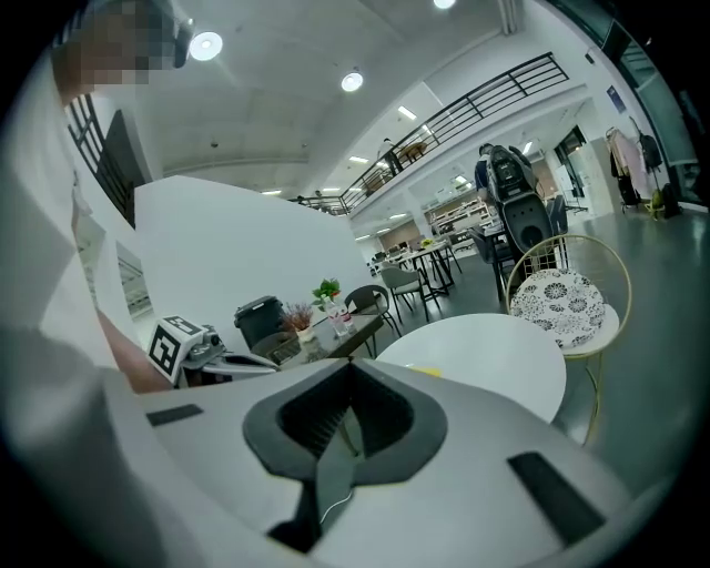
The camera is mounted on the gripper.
Who is nearer to the camera, the spot at <239, 316> or the spot at <468, 143>?
(1) the spot at <468, 143>
(2) the spot at <239, 316>
Answer: 2
please estimate depth for the spot at <374, 143>
(1) 4.45 m
(2) 6.42 m
Answer: 1
How much farther than the spot at <286, 276> is the spot at <266, 185> from the camera?
(1) 4.71 m
(2) 2.82 m
Answer: 2
